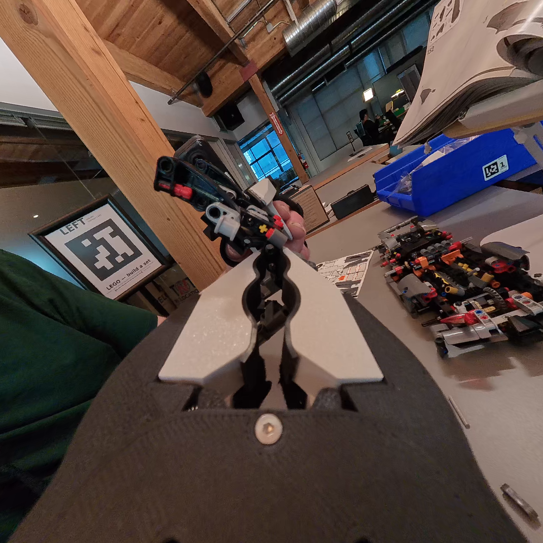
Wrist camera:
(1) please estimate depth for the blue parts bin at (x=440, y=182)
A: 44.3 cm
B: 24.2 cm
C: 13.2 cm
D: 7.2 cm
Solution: A: 44.3 cm
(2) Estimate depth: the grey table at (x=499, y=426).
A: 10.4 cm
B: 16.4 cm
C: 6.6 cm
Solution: B: 16.4 cm
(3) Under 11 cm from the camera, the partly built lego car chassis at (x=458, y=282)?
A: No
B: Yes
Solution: A: No
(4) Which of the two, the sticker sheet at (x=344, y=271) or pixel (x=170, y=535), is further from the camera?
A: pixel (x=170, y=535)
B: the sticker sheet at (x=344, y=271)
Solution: B: the sticker sheet at (x=344, y=271)
